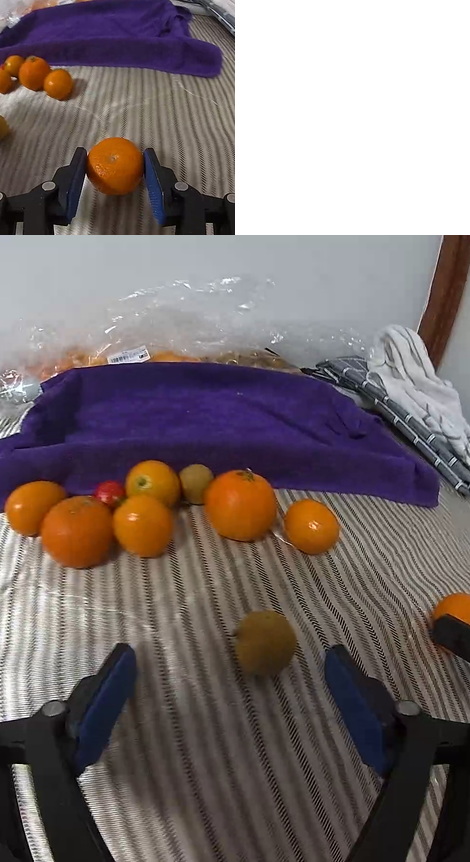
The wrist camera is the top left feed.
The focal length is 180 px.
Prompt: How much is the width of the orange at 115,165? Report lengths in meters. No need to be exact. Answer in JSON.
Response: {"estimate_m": 0.03}

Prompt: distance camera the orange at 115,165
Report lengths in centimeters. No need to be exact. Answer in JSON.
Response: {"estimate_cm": 10}

